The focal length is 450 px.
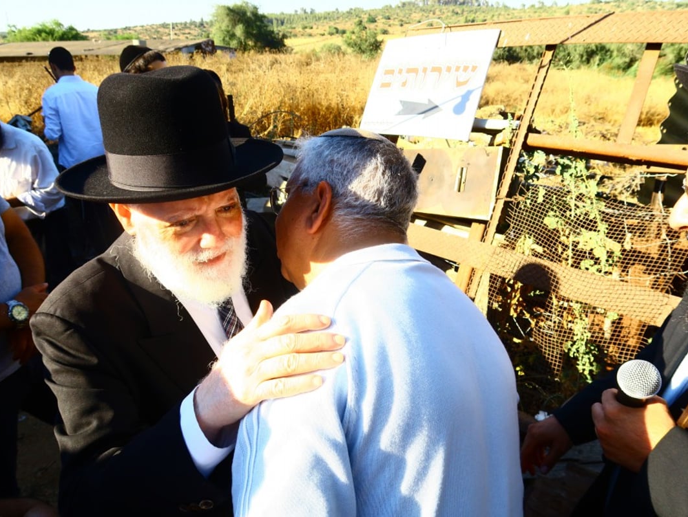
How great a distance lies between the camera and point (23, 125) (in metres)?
6.21

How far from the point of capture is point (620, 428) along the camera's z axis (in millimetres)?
1446

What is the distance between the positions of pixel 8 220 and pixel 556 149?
10.8ft

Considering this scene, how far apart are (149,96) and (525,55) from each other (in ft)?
92.2

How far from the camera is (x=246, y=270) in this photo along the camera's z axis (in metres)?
2.04

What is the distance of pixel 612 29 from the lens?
2534 millimetres

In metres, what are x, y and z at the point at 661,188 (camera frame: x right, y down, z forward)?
(2.74, -0.60, 3.77)

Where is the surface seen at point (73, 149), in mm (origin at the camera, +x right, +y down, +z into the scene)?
(-3308, -1328, 5556)

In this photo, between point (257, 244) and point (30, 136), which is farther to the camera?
point (30, 136)

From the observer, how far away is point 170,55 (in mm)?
17620

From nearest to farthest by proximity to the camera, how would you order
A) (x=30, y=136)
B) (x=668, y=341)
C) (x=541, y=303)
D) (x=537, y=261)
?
(x=668, y=341) < (x=537, y=261) < (x=541, y=303) < (x=30, y=136)

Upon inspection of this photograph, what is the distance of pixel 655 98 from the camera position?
1402 cm

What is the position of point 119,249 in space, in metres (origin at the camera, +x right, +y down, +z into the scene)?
(-0.88, -0.04, 1.77)

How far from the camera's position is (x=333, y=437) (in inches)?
35.0

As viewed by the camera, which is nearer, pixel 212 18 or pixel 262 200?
pixel 262 200

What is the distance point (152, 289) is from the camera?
1714mm

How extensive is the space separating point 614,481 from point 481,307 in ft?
4.94

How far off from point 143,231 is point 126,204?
4.9 inches

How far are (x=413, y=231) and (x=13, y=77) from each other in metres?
17.9

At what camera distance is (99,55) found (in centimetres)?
2368

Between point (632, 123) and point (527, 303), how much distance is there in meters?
1.34

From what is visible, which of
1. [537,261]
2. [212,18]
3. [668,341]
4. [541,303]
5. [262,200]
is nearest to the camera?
[668,341]

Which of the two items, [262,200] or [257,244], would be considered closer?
[257,244]
